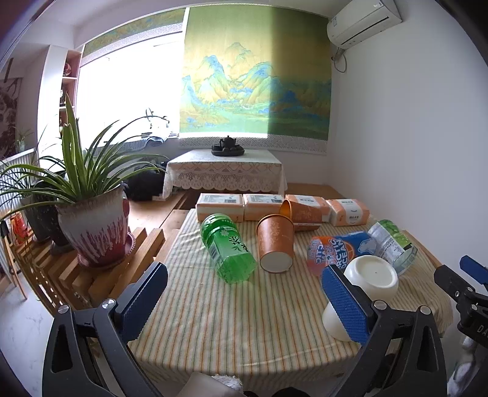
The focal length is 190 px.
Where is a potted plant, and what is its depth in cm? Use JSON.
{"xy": [90, 203], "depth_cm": 22.4}
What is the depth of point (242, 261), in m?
0.260
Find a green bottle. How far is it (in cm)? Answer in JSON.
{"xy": [234, 264], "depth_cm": 25.6}
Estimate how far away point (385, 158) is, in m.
0.987
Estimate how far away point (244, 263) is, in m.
0.263
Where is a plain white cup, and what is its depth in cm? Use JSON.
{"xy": [370, 272], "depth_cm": 16.5}
